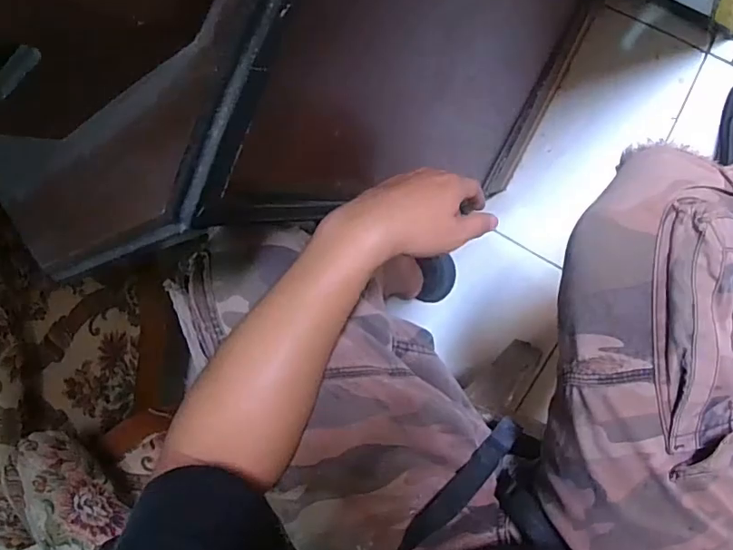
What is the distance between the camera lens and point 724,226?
11.41 inches

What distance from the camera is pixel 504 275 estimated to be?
90.1 centimetres

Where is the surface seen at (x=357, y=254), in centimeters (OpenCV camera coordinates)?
(-0.6, -1.4, 37.9)

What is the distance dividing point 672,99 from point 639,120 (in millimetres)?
61

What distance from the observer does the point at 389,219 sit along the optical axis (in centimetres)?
38.6

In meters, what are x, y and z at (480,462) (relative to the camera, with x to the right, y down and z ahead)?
(0.097, 0.173, 0.481)

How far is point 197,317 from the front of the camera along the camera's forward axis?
1.506 ft

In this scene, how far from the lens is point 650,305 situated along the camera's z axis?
0.987 feet

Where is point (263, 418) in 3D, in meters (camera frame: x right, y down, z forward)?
(-0.073, 0.101, 0.376)

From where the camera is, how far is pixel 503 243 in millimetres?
884

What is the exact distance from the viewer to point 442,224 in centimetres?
40.7

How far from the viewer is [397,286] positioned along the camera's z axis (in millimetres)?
828

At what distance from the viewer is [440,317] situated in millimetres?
944
